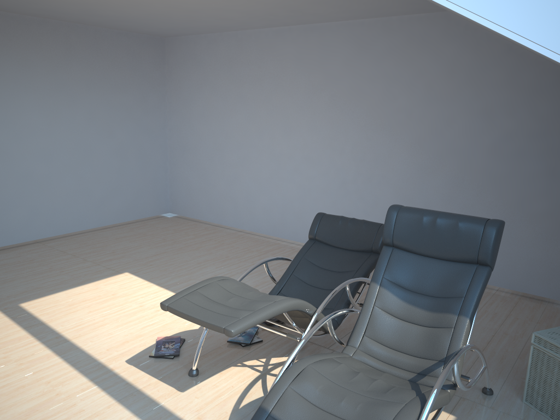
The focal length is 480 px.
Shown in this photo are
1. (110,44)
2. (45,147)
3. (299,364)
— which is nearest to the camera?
(299,364)

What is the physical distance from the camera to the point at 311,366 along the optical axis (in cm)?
260

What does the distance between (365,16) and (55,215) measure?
16.0 ft

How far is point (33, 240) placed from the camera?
657cm

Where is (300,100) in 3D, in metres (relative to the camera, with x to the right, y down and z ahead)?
(0.27, -1.46, 6.45)

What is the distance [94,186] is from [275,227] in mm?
2751

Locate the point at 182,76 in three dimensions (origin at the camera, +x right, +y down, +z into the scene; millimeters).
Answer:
(-1555, -2130, 7726)

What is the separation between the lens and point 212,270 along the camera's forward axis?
5674 mm

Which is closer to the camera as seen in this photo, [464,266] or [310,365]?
[310,365]

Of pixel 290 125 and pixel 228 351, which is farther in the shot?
pixel 290 125

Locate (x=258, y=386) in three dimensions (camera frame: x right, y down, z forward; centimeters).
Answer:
(-15, 123, 336)

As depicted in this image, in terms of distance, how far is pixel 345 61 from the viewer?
597 centimetres

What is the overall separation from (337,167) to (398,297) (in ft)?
10.9

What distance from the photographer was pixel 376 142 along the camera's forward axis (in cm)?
589

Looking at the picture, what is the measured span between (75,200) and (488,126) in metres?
5.52

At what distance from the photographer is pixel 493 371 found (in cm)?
365

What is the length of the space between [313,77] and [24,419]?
193 inches

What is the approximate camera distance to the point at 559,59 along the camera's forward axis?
7.11ft

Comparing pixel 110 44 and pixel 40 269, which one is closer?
pixel 40 269

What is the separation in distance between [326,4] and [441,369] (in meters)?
3.75

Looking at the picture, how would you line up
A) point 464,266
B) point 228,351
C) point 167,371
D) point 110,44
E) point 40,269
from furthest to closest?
point 110,44 → point 40,269 → point 228,351 → point 167,371 → point 464,266

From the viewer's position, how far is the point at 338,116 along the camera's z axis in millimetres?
6143

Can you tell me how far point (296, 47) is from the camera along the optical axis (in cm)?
637
